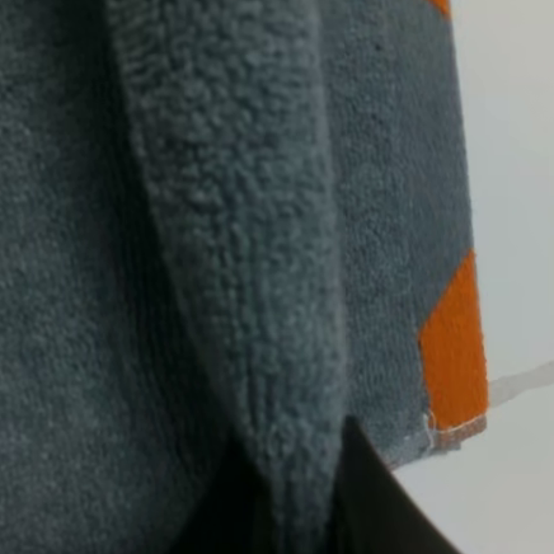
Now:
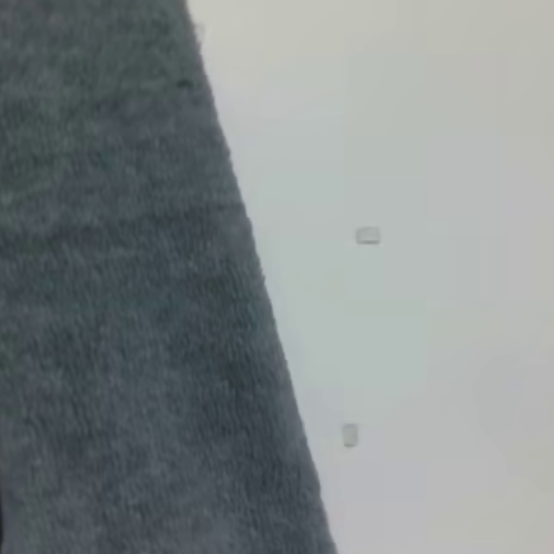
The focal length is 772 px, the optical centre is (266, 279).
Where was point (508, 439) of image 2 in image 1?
out of view
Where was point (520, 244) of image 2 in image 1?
out of view
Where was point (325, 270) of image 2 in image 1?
out of view
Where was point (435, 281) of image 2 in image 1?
out of view
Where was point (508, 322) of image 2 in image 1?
out of view
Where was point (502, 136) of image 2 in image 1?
out of view
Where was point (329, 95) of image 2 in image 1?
out of view
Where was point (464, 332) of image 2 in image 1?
out of view
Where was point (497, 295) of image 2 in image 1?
out of view
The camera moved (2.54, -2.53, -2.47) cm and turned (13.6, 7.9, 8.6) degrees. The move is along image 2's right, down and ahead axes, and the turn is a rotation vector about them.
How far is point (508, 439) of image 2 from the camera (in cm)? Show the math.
In image 1: out of view, so can't triangulate
Estimated depth: about 27.4 cm
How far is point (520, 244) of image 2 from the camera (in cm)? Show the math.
In image 1: out of view, so can't triangulate
Estimated depth: about 28.4 cm
